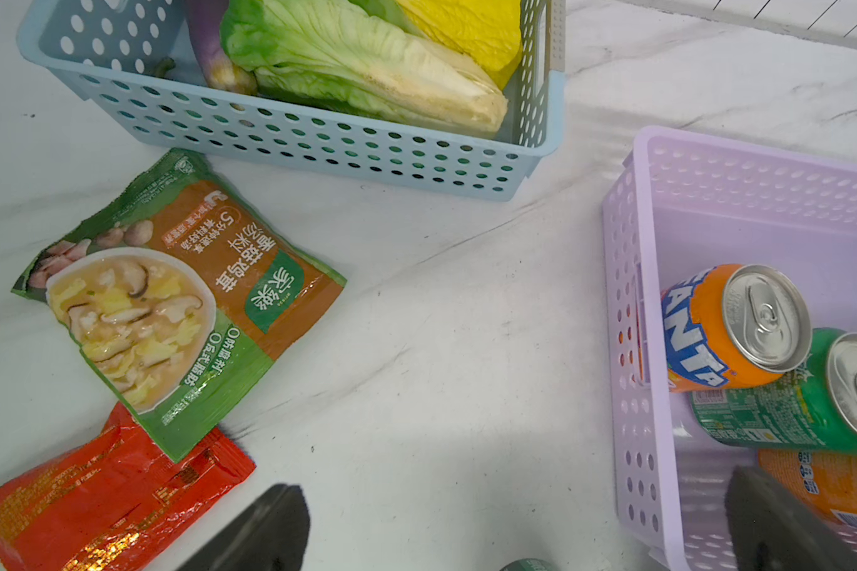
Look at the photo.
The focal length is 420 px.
Say whether the green can at column 841, row 404 is less than 40 centimetres from the pincer tips. (yes/no)
Answer:
Yes.
Say whether the corner orange can at column 736, row 316 is less than 10 centimetres from the pincer tips. (yes/no)
Answer:
No.
Say whether the red packet at column 77, row 525 is less than 50 centimetres from the pincer tips. (yes/no)
Answer:
Yes.
